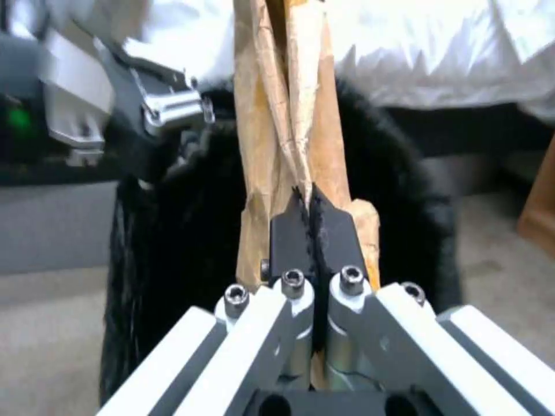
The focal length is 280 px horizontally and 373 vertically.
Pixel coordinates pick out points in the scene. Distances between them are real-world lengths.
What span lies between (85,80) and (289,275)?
14.5cm

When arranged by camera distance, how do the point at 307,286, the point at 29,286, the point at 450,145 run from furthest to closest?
the point at 450,145 → the point at 29,286 → the point at 307,286

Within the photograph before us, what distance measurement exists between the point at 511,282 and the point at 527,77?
0.405 meters

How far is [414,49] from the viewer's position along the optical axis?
620 mm

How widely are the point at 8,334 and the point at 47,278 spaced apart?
4.44 inches

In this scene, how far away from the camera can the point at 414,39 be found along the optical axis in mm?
612

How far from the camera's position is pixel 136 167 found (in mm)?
176

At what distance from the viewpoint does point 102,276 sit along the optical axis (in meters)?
0.649

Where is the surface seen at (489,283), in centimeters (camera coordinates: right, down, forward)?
(55.7, 14.9, 73.8)

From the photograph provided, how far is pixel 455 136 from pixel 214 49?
713 millimetres

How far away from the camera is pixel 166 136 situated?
0.175 meters

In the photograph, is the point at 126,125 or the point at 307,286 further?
the point at 126,125

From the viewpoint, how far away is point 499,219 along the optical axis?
3.288 feet

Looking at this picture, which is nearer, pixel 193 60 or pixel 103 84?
pixel 103 84

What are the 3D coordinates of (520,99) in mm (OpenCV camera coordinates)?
(651, -221, 754)

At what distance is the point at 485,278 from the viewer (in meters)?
0.757

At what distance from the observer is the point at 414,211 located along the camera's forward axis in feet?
0.738

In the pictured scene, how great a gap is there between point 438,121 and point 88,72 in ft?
2.735

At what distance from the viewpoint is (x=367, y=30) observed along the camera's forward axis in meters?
0.567

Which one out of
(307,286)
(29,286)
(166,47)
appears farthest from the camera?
(29,286)

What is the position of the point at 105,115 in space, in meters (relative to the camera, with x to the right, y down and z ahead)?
(-0.099, -0.040, 0.161)

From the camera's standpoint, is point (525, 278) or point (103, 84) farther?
point (525, 278)

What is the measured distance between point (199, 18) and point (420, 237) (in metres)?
0.444
